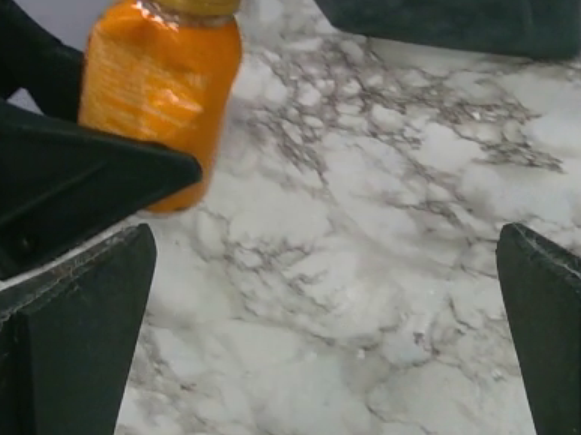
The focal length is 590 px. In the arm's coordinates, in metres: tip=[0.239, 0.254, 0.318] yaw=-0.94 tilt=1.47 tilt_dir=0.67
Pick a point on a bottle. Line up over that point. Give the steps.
Bottle: at (162, 62)
Going straight down, the gripper lands at: (501, 431)
Gap right in the image ≈ -0.071 m
Gap up in the image ≈ 0.090 m
Image right, in the arm's axes = (cos(yaw), sin(yaw)) = (cos(-0.94), sin(-0.94)) = (0.590, -0.808)
Image up, in the arm's axes = (-sin(yaw), cos(yaw)) = (0.808, 0.590)
Move = gap right · image right + gap up · image up = -0.071 · (0.590, -0.808) + 0.090 · (0.808, 0.590) = (0.031, 0.110) m
Goal = tip + move = (0.239, 0.254) + (0.031, 0.110) = (0.270, 0.364) m
Length of the move = √(0.031² + 0.110²) = 0.114 m
Lined up before moving (within 0.02 m)? 0.114 ≥ 0.02, so no
